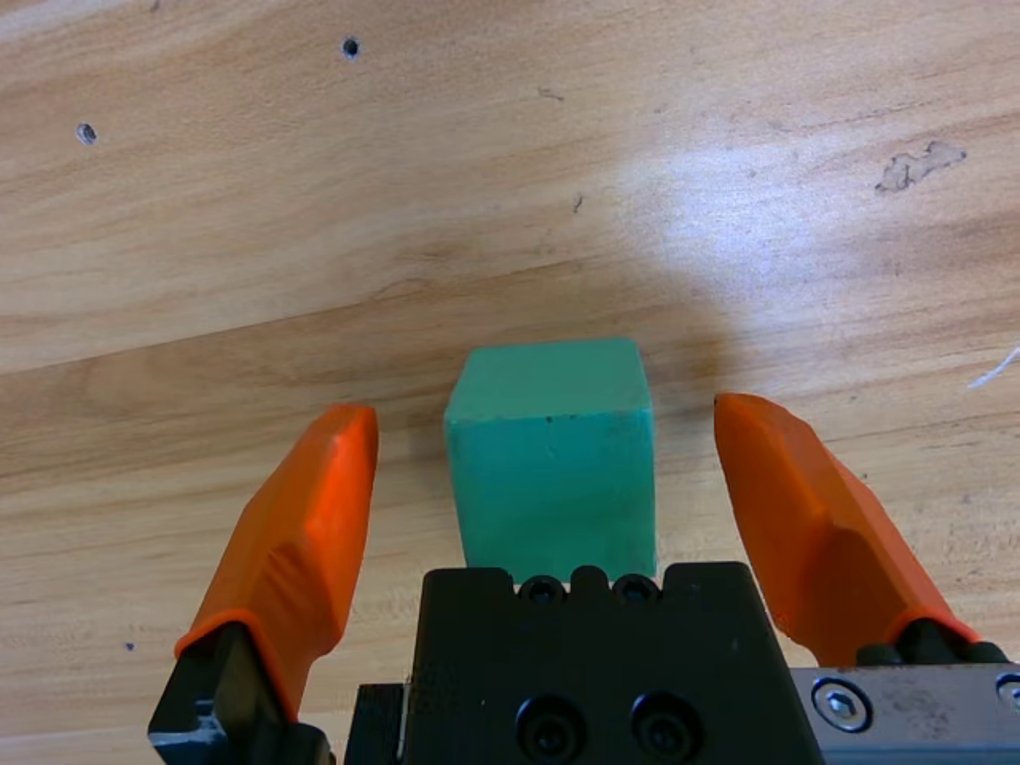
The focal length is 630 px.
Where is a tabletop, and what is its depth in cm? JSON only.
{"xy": [638, 176], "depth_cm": 13.7}
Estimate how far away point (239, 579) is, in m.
0.089
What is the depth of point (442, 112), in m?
0.136
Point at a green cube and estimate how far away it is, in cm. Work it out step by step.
Position in the image: (552, 455)
Edge pixels: (450, 466), (654, 456)
Apparent size = sqrt((654 - 450)**2 + (466 - 456)**2) = 204 px
Real size ~ 3.9 cm
Distance = focal length * real size / apparent size = 630 * 3.9 / 204 = 12.0 cm
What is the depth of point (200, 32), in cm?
13.4
